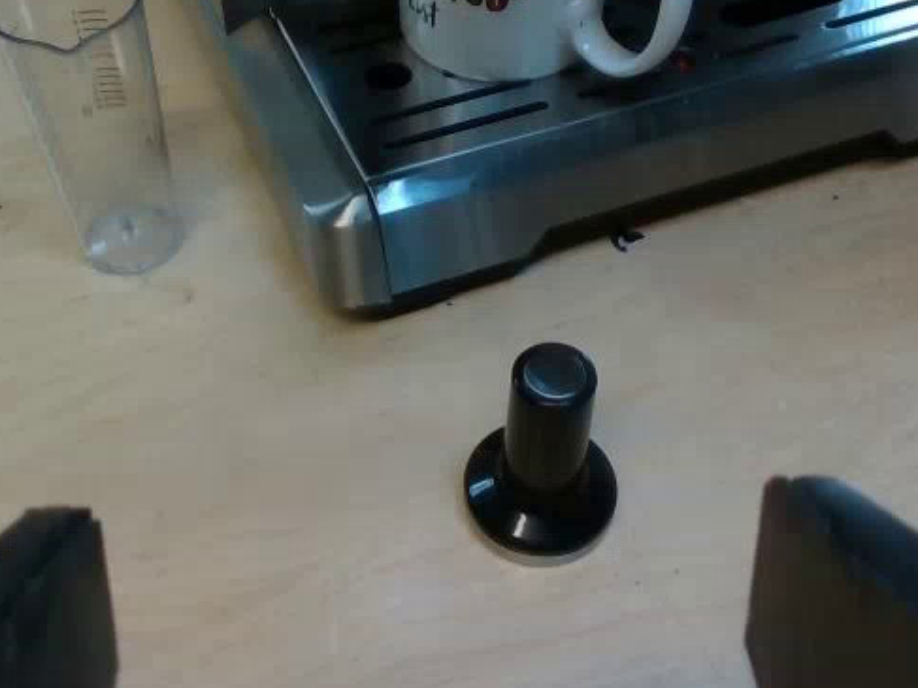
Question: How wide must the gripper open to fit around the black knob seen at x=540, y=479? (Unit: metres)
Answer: I'd say 0.042 metres.

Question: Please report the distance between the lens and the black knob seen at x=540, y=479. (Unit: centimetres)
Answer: Maybe 35.3 centimetres.

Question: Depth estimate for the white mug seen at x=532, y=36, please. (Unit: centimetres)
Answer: Close to 42.0 centimetres.

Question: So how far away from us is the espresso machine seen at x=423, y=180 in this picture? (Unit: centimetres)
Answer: I'd estimate 40.4 centimetres.

